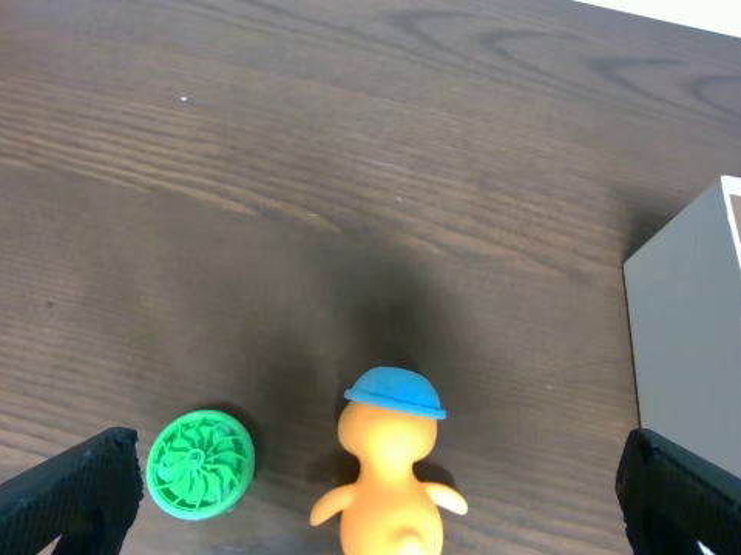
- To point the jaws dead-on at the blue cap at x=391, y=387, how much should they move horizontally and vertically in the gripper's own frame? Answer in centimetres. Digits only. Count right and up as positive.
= [1, -9]
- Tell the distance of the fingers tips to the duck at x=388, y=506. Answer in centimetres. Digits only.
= 15
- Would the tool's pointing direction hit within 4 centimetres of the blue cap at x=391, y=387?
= no
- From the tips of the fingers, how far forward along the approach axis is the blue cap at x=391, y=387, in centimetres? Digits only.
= 13
